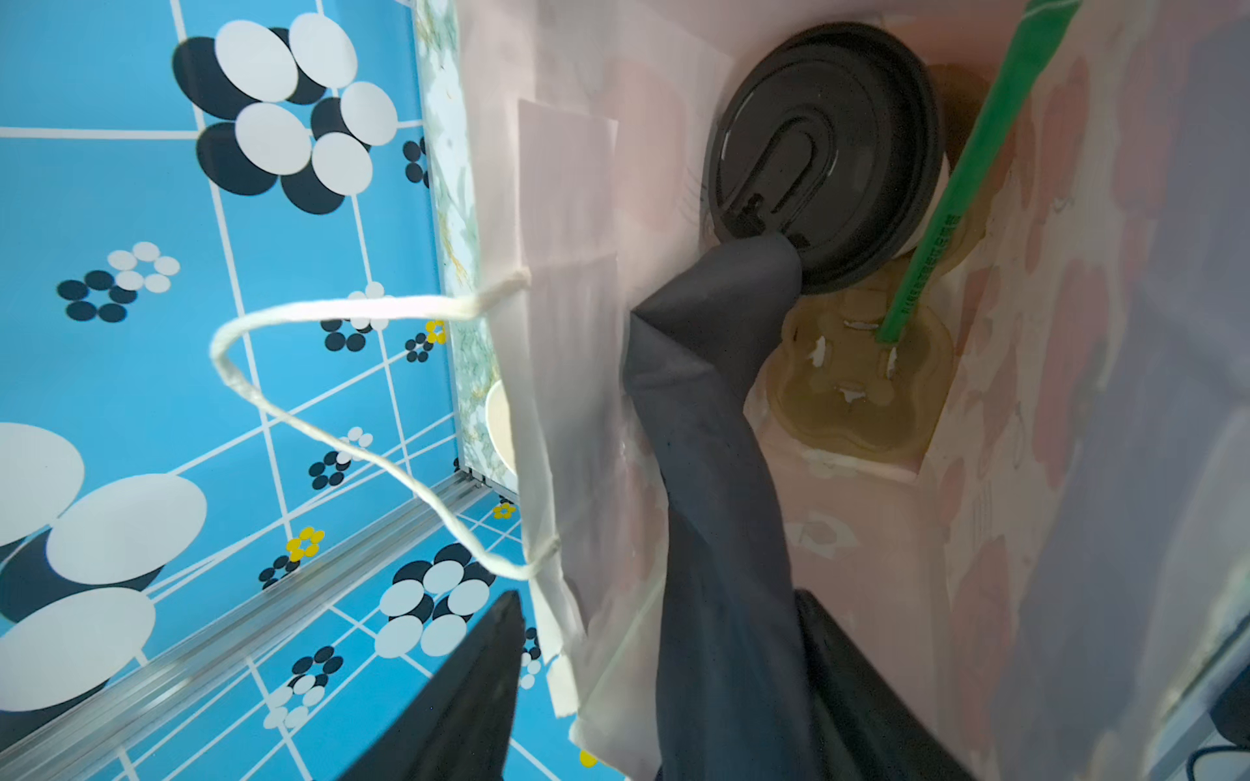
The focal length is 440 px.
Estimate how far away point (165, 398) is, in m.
0.36
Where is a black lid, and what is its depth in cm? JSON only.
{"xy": [827, 142], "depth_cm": 14.5}
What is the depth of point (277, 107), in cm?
39.0
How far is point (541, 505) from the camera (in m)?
0.12
